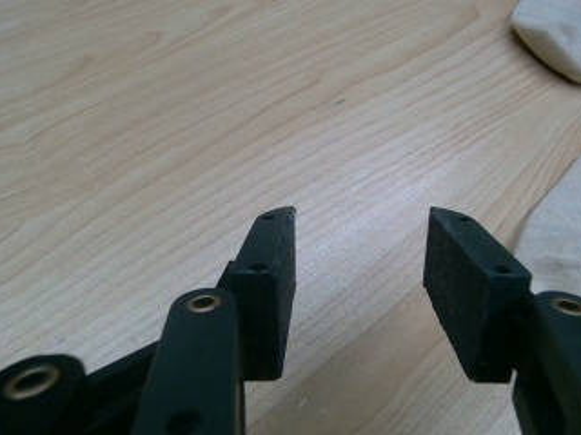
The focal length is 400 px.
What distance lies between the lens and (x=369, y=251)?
0.158m

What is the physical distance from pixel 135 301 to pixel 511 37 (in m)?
0.259

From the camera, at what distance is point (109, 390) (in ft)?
0.208

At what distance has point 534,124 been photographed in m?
0.194

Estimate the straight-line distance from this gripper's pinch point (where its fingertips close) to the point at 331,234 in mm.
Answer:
50

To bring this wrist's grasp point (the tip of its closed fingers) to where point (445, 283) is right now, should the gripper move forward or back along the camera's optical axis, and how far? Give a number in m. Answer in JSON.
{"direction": "back", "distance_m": 0.023}

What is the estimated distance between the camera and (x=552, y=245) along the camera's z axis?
152 mm

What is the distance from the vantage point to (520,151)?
18.4cm

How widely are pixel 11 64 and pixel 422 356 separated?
0.857 feet

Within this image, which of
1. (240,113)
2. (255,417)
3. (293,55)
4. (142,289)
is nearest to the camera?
(255,417)

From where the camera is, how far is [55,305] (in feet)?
0.499

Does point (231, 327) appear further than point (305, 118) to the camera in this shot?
No

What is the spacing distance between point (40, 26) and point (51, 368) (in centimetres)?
26.6

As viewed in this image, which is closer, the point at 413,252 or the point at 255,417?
the point at 255,417

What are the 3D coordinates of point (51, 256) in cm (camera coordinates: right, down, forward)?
(-9.4, 1.5, 16.3)

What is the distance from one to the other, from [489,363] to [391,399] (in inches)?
2.45

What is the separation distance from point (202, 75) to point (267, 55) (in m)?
0.040

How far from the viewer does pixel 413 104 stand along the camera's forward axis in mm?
205

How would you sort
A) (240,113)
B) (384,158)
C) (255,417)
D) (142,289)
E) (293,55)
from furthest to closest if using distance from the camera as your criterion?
(293,55), (240,113), (384,158), (142,289), (255,417)

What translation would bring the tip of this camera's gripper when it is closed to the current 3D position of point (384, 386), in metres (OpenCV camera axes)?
(0.012, 0.049, 0.017)

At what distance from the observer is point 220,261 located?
0.519 ft

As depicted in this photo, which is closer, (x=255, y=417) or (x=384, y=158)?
(x=255, y=417)

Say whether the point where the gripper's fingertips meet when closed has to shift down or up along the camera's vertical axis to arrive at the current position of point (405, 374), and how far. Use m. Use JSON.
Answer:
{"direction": "down", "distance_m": 0.046}

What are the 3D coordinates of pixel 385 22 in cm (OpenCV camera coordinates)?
(6.1, -12.5, 24.8)

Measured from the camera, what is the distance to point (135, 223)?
17.0cm

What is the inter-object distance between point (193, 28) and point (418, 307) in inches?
8.39

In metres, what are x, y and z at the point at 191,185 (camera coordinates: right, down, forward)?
(-0.044, -0.014, 0.180)
